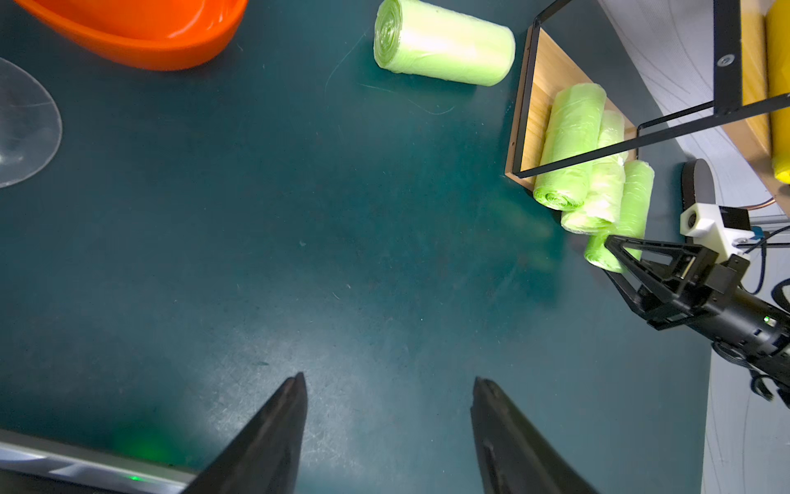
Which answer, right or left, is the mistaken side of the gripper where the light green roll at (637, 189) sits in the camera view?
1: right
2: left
2
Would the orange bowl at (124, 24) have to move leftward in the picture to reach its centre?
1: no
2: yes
1
